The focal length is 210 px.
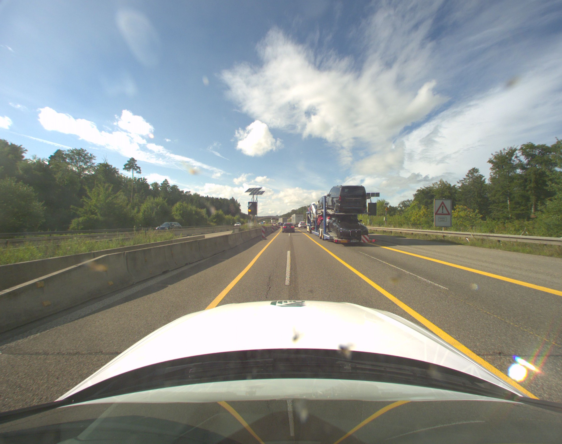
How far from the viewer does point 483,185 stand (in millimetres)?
76053

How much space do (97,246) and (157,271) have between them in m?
1.94

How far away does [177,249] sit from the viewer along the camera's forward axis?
24.3ft

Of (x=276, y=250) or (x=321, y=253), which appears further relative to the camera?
(x=276, y=250)

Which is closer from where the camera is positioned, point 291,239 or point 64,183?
point 291,239

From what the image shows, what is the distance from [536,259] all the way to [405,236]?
11.8 meters

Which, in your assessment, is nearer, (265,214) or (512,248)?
(512,248)

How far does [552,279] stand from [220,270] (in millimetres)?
8783

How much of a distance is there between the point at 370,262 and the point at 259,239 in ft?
40.2

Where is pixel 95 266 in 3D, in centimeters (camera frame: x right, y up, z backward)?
(-415, -99, -461)

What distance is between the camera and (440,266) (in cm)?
691

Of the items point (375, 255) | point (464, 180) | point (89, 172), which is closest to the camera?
point (375, 255)

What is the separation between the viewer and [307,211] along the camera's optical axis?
2997 centimetres

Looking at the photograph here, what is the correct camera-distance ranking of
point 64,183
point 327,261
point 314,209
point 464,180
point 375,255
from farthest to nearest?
1. point 464,180
2. point 64,183
3. point 314,209
4. point 375,255
5. point 327,261

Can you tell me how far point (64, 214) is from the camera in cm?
3703

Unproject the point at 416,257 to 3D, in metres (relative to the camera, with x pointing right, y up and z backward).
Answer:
(5.43, -1.48, -8.69)

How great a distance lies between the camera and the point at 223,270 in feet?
21.9

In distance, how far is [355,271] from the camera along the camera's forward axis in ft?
20.8

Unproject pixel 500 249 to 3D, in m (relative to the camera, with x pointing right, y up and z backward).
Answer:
(10.85, -1.42, -10.57)

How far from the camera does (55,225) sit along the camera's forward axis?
3471cm

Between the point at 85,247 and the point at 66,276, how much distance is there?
2.03 metres

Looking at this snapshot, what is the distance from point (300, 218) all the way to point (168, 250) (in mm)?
57556

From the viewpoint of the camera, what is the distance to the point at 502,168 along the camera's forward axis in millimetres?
58692
